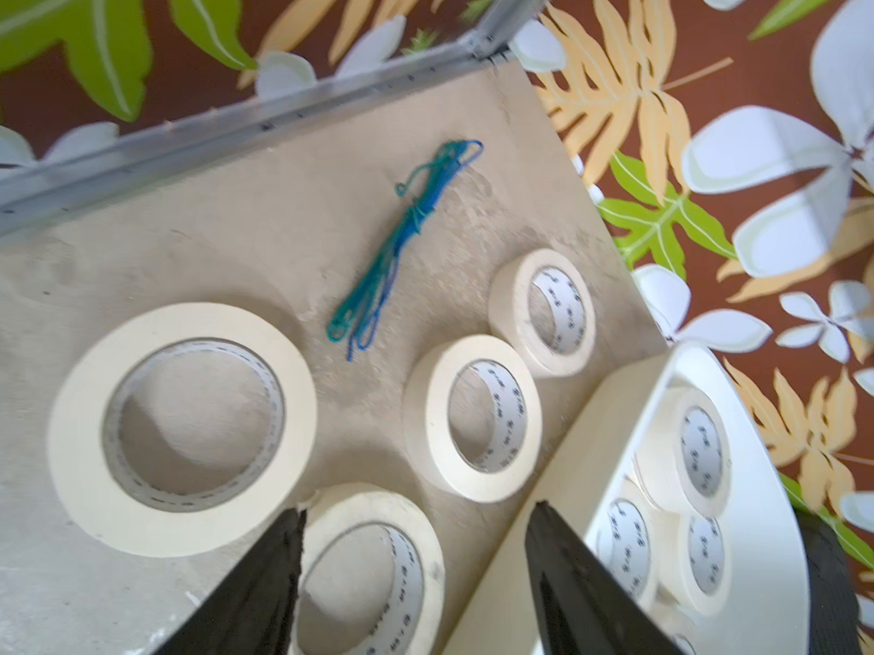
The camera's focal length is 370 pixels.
Find the distance between the larger-looking roll at (x=73, y=420) and the camera. (Unit: cm) ~16.2 cm.
left or right of the gripper, the larger-looking roll at (x=73, y=420)? Left.
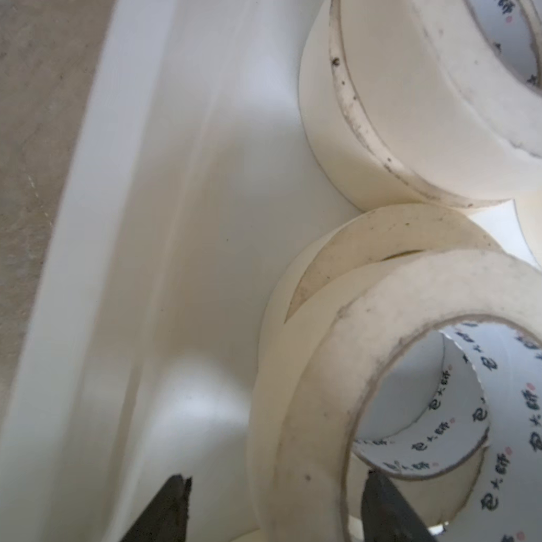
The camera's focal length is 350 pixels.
Find the distance between the storage box at (x=87, y=234) and the camera. (Unit: cm) ~5.7 cm.
left or right of the gripper, the storage box at (x=87, y=234)? Left.
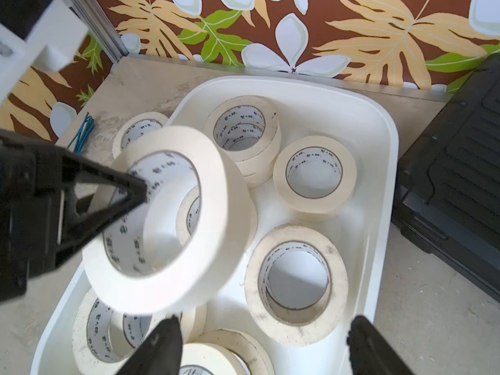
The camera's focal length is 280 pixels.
Find the distance between the held roll at (x=213, y=236) and the camera. (Unit: cm) ~15.9 cm.
left or right of the gripper, the held roll at (x=213, y=236)? Left.
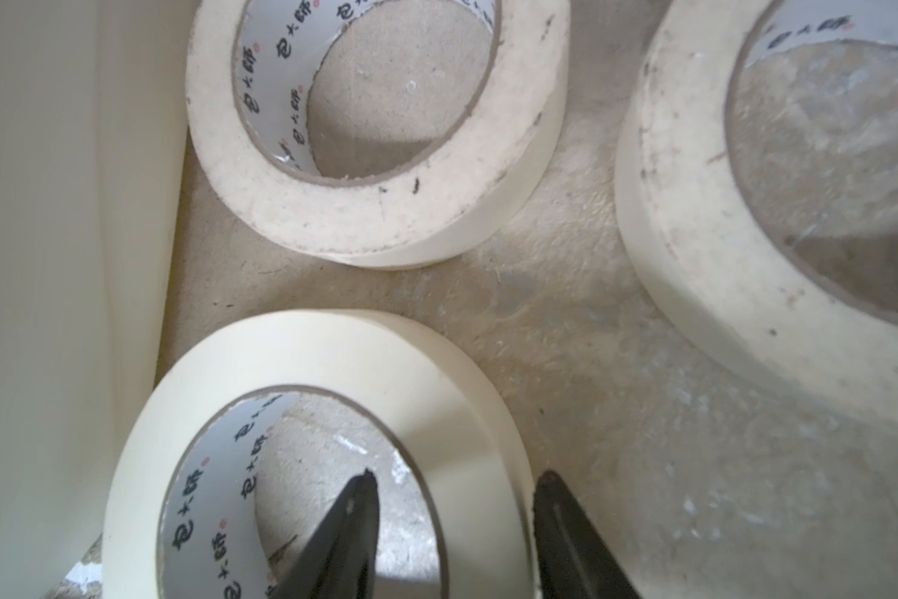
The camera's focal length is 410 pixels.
Find the distance between the worktop roll at (x=312, y=351) and the camera. (Unit: cm) ~10.6 cm.
left or right of the gripper, the art tape at (x=376, y=215)? Left.
